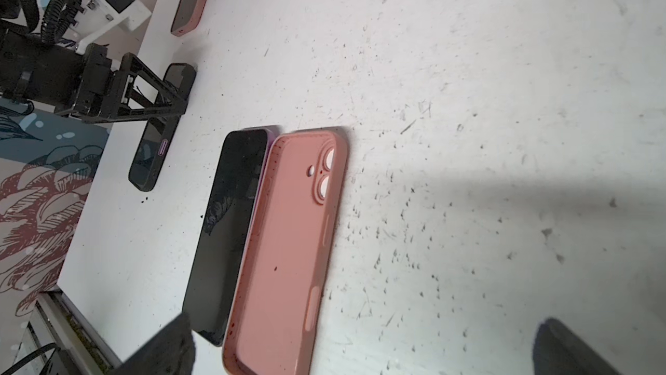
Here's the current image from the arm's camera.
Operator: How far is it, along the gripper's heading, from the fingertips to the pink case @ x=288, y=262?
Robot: Around 106 mm
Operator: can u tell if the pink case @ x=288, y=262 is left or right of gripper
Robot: Left
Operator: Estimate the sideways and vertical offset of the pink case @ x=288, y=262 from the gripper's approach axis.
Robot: Left 46 mm, down 81 mm
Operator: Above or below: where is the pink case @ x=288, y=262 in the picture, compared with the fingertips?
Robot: Above
